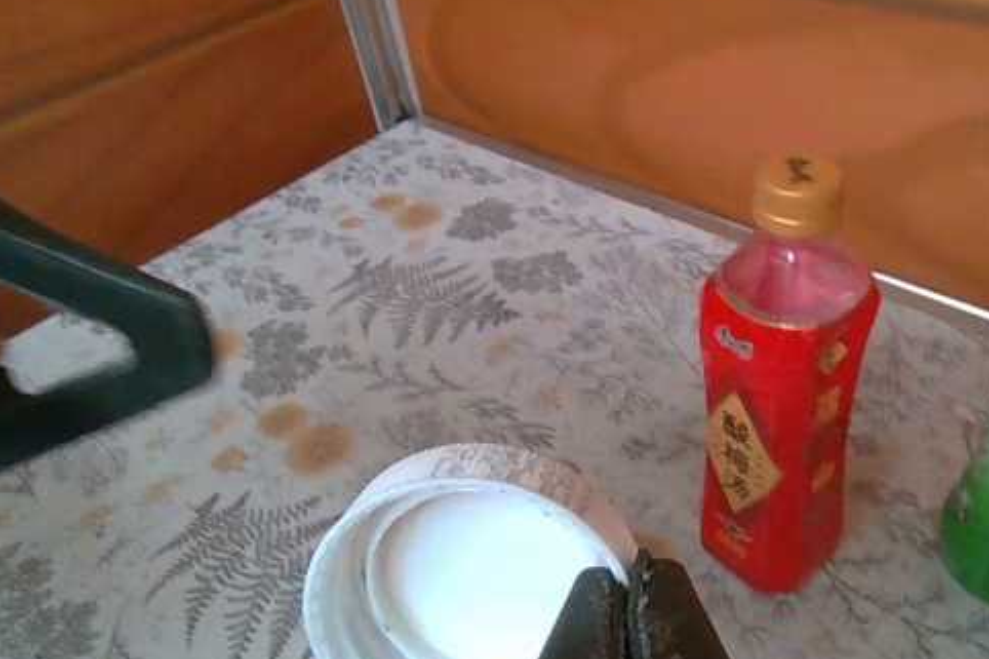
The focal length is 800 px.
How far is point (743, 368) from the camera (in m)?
0.299
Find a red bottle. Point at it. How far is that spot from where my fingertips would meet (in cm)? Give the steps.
Where the fingertips would meet: pixel (625, 603), depth ≈ 9.6 cm
Red bottle: pixel (790, 306), depth ≈ 28.2 cm
Ahead = object depth - fingertip depth = 28.2 - 9.6 = 18.6 cm
Right of the fingertips ≈ 6.2 cm
Down from the fingertips ≈ -4.2 cm
Total distance = sqrt(ahead^2 + right^2 + down^2) = sqrt(18.6^2 + 6.2^2 + (-4.2)^2) = 20.1 cm
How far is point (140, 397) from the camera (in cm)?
13.6
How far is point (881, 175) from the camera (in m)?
0.558
